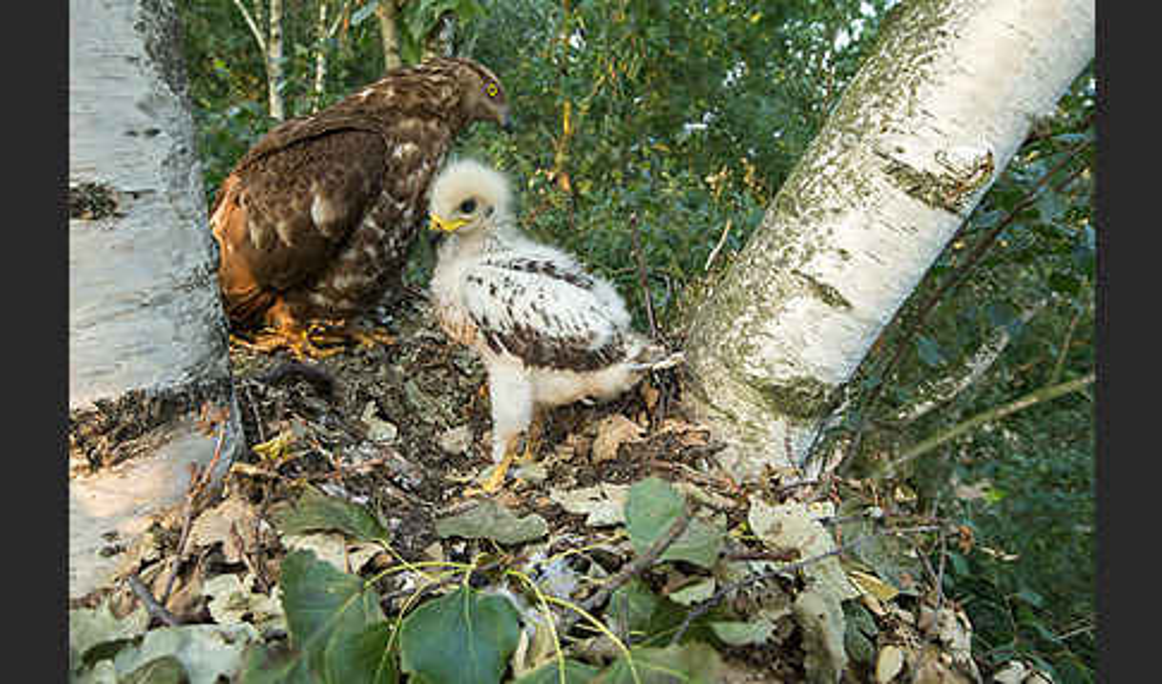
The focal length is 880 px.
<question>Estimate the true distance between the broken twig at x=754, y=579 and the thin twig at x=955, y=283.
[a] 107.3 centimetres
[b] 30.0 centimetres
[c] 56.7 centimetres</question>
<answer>[c]</answer>
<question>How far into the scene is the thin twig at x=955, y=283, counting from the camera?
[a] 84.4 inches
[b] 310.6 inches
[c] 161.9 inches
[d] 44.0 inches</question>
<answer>[d]</answer>
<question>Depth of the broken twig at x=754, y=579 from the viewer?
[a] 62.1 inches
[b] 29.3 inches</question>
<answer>[b]</answer>
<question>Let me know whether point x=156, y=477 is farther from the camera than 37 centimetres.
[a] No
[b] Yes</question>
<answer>[b]</answer>
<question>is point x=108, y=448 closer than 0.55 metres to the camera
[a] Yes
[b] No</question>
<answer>[b]</answer>
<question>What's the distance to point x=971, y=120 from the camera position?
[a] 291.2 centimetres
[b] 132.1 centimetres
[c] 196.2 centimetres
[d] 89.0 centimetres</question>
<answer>[d]</answer>
